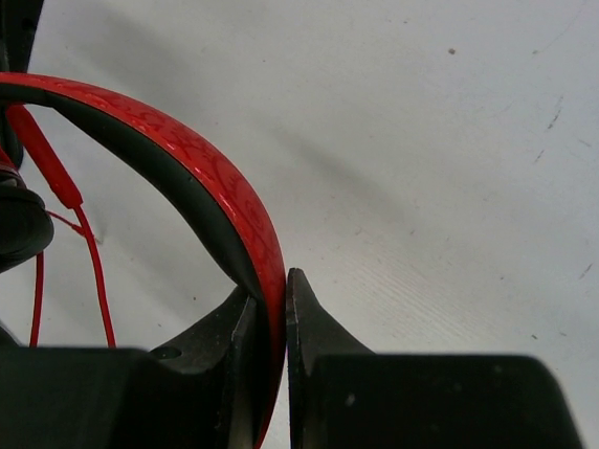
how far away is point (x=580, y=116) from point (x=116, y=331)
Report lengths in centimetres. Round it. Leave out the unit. 47
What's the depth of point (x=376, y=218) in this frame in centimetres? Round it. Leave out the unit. 37
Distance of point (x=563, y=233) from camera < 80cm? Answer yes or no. yes
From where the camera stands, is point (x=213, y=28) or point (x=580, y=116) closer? point (x=580, y=116)
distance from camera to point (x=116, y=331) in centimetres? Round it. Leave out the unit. 39
